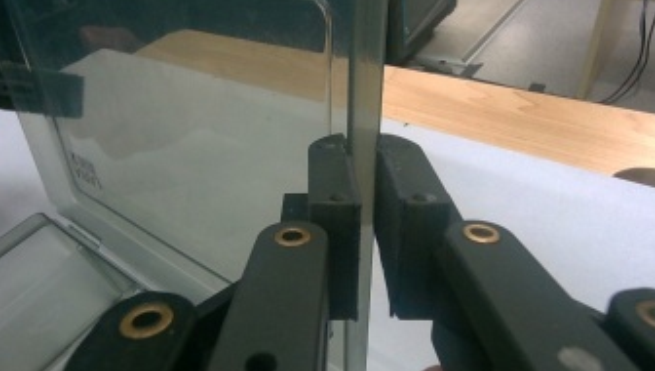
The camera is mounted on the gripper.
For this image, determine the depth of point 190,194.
Approx. 176 millimeters.
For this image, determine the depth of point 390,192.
Approx. 84 millimeters.
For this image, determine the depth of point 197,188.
Approx. 171 millimeters.
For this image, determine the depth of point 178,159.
Approx. 172 millimeters.
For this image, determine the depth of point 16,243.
Approx. 220 millimeters.
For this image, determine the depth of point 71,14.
Approx. 175 millimeters.
